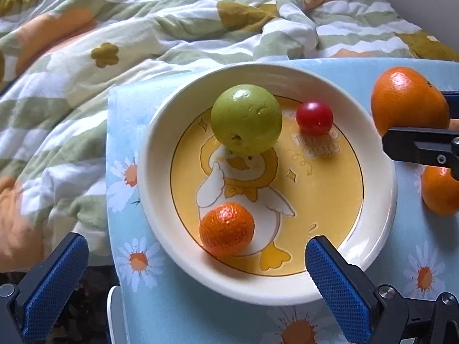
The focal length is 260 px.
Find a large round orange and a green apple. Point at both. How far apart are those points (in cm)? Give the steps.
Large round orange: at (226, 228), depth ~ 15.1 cm
Green apple: at (245, 114), depth ~ 17.0 cm
Difference across the image ~ 7.3 cm
Depth difference = 17.0 - 15.1 = 1.9 cm
Straight-line distance = sqrt(difference across the image**2 + depth difference**2) = sqrt(7.3**2 + 1.9**2) = 7.5 cm
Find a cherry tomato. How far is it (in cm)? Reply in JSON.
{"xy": [312, 116], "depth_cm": 19.7}
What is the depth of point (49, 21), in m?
0.531
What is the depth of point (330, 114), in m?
0.198
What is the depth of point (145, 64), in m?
0.547
